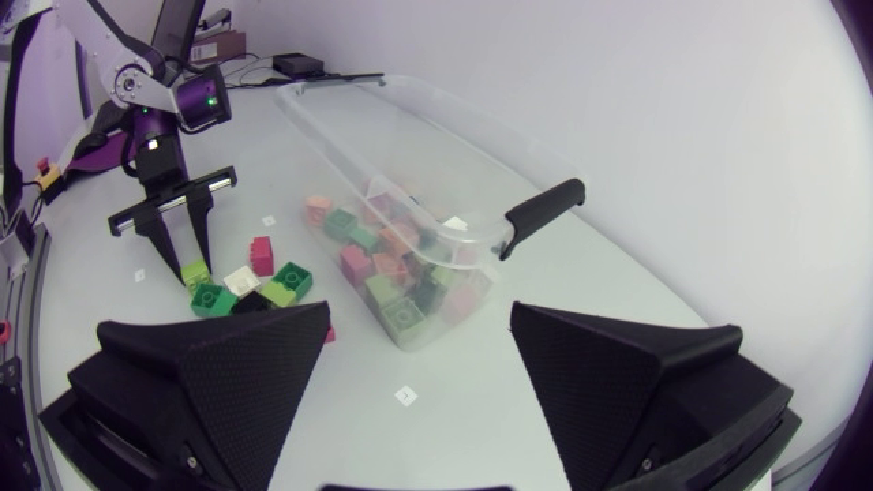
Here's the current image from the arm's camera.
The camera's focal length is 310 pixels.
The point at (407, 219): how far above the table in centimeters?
Measured up from the table, the point at (407, 219) is at 17.4 cm.
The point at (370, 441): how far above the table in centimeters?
Relative to the table, the height of the point at (370, 441) is 0.0 cm.
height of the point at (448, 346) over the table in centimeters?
Measured up from the table, the point at (448, 346) is at 0.0 cm.
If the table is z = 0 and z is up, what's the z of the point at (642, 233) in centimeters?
Relative to the table, the height of the point at (642, 233) is 4.3 cm.
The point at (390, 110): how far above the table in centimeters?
Measured up from the table, the point at (390, 110) is at 13.1 cm.
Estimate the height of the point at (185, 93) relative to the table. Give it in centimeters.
Measured up from the table, the point at (185, 93) is at 18.4 cm.
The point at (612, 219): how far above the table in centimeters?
Measured up from the table, the point at (612, 219) is at 2.8 cm.
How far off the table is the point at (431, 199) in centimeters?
Relative to the table, the height of the point at (431, 199) is 4.4 cm.
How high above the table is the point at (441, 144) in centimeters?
The point at (441, 144) is 11.9 cm above the table.
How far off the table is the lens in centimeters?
The lens's height over the table is 27.2 cm.
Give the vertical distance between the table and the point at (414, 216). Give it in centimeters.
Relative to the table, the height of the point at (414, 216) is 17.8 cm.
